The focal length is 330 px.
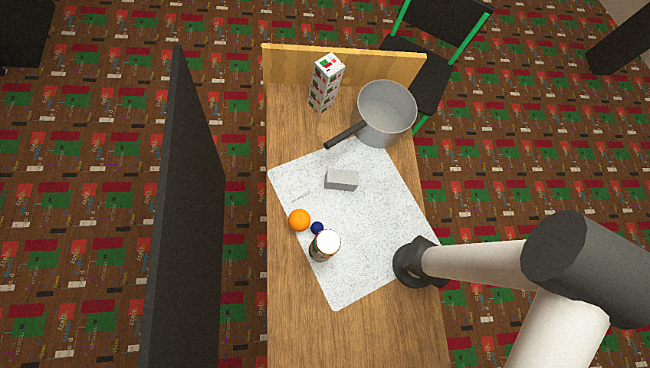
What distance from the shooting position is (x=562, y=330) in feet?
1.302

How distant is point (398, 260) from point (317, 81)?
591 millimetres

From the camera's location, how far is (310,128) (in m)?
1.123

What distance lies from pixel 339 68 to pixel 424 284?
26.58 inches

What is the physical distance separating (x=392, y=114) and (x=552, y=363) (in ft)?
2.991

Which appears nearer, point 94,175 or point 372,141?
point 372,141

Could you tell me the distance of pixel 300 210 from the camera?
0.963 metres

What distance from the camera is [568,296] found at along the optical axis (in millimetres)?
388

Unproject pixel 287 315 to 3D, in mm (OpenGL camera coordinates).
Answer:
(-104, -362, -913)

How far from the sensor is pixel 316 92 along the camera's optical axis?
1.063m

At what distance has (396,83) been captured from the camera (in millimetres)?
1099

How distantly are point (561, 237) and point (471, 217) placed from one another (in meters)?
1.872

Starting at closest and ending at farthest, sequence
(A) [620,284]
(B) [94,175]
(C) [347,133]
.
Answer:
(A) [620,284]
(C) [347,133]
(B) [94,175]

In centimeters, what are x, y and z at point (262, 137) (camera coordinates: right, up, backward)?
(-39.7, 29.5, -210.7)

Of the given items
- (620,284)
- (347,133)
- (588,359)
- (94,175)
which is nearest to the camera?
(620,284)

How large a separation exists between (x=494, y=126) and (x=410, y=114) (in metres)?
1.632

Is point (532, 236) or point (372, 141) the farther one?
point (372, 141)

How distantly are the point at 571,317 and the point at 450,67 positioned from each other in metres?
1.820

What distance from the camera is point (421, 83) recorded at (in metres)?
1.865

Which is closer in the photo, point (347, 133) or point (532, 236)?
point (532, 236)

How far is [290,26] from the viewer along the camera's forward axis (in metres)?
2.448

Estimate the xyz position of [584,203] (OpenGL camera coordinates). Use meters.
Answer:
(1.814, -0.137, -2.318)

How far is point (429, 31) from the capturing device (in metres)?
1.834
